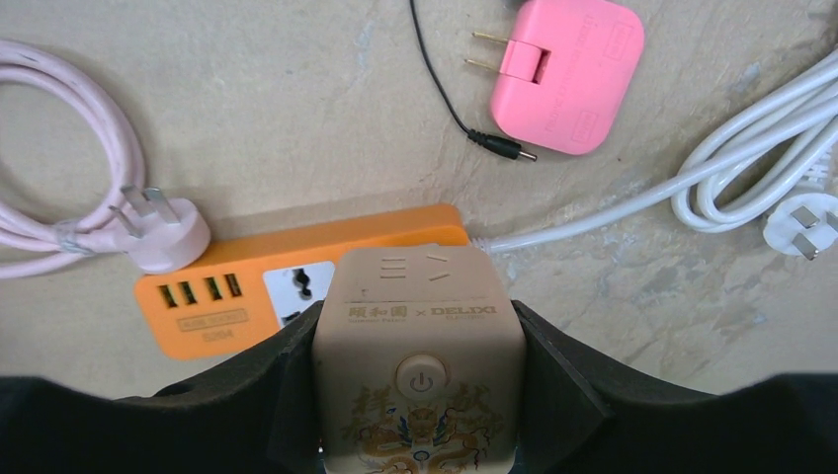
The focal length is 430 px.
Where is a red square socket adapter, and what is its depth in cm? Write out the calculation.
Position in the image: (574, 48)
Endpoints: (505, 53), (626, 89)
Span in pixels = √((626 − 505)² + (89 − 53)²) = 126 px
Real span ≈ 5.9 cm
Depth = focal length × real span / span in pixels = 430 × 5.9 / 126 = 20.1 cm
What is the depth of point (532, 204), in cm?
23.0
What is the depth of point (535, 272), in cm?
24.5
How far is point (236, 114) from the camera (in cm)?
20.3
